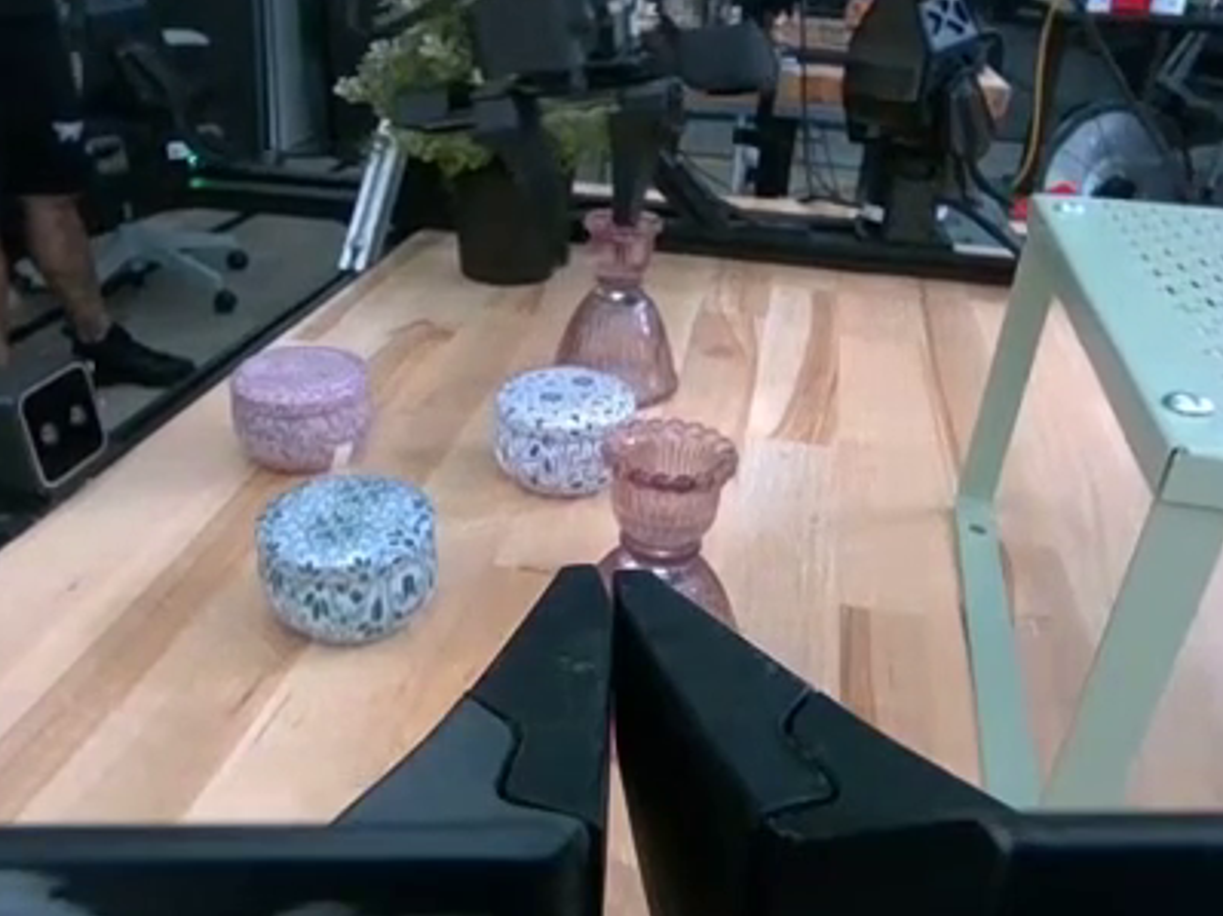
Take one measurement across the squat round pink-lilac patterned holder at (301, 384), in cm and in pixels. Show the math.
Physical span ≈ 5.8 cm
Opposite edges: (234, 410), (369, 410)
Apparent span = 369 - 234 = 135 px
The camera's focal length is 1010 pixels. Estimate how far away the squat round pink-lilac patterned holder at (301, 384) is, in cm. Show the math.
Distance from the camera = focal length * physical span / apparent span = 1010 * 5.8 / 135 = 43.4 cm
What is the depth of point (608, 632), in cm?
8.9
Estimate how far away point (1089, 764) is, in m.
0.226
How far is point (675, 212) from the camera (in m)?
0.770
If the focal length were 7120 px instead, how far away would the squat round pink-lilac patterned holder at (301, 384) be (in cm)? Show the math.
Distance from the camera = focal length * physical span / apparent span = 7120 * 5.8 / 135 = 305.9 cm
